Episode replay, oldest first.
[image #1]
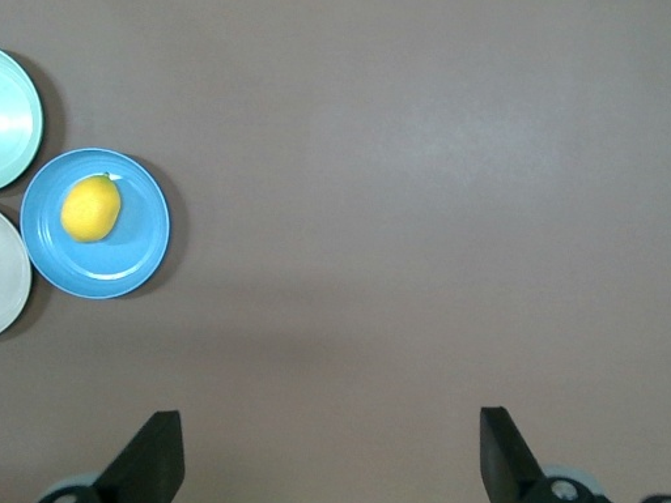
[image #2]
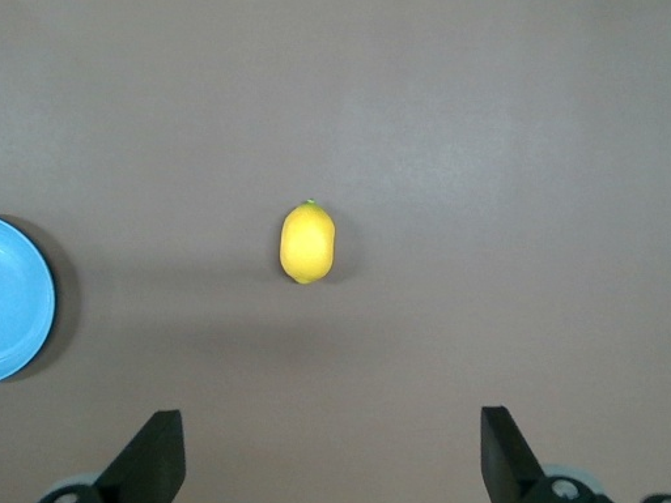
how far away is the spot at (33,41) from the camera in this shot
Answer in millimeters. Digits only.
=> 584
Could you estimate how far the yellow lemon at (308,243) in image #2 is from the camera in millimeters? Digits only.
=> 533
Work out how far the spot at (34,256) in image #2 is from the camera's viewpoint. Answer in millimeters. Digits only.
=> 586
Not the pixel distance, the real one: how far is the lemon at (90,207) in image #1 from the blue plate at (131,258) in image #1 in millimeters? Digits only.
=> 88
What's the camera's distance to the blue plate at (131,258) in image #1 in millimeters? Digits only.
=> 689
